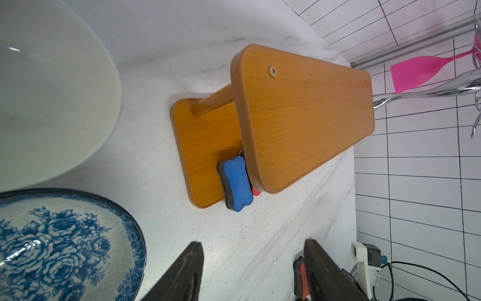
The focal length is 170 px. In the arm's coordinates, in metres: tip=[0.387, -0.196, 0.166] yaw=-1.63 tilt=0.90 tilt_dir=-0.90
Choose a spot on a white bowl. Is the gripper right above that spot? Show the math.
White bowl: pixel (61, 93)
Where the gripper would land: (164, 203)
Offset right in the image ≈ -0.089 m
Offset up in the image ≈ 0.101 m
Image right, in the arm's axes = (cos(yaw), sin(yaw)) = (cos(-1.63), sin(-1.63)) = (-0.059, -0.998)
Image up, in the arm's axes = (-sin(yaw), cos(yaw)) = (0.998, -0.059)
Move = offset right * image right + offset up * image up = -0.089 * (-0.059, -0.998) + 0.101 * (0.998, -0.059) = (0.106, 0.083) m
Target = tip + move = (0.387, -0.196) + (0.106, 0.083) = (0.493, -0.113) m
Length of the move = sqrt(0.106^2 + 0.083^2) = 0.135 m
Lined up (within 0.02 m)? 0.135 >= 0.02, so no
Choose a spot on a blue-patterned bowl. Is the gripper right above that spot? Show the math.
Blue-patterned bowl: pixel (72, 242)
Where the gripper would land: (164, 203)
Offset right in the image ≈ -0.075 m
Offset up in the image ≈ -0.018 m
Image right, in the arm's axes = (cos(yaw), sin(yaw)) = (cos(-1.63), sin(-1.63)) = (-0.059, -0.998)
Image up, in the arm's axes = (-sin(yaw), cos(yaw)) = (0.998, -0.059)
Move = offset right * image right + offset up * image up = -0.075 * (-0.059, -0.998) + (-0.018) * (0.998, -0.059) = (-0.014, 0.076) m
Target = tip + move = (0.387, -0.196) + (-0.014, 0.076) = (0.373, -0.120) m
Length of the move = sqrt((-0.014)^2 + 0.076^2) = 0.077 m
Lined up (within 0.02 m)? 0.077 >= 0.02, so no
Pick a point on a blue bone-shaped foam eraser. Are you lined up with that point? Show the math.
Blue bone-shaped foam eraser: pixel (231, 168)
Where the gripper would land: (164, 203)
Offset right in the image ≈ 0.076 m
Offset up in the image ≈ 0.039 m
Image right, in the arm's axes = (cos(yaw), sin(yaw)) = (cos(-1.63), sin(-1.63)) = (-0.059, -0.998)
Image up, in the arm's axes = (-sin(yaw), cos(yaw)) = (0.998, -0.059)
Move = offset right * image right + offset up * image up = 0.076 * (-0.059, -0.998) + 0.039 * (0.998, -0.059) = (0.034, -0.078) m
Target = tip + move = (0.387, -0.196) + (0.034, -0.078) = (0.421, -0.274) m
Length of the move = sqrt(0.034^2 + (-0.078)^2) = 0.085 m
Lined up (within 0.02 m)? 0.085 >= 0.02, so no
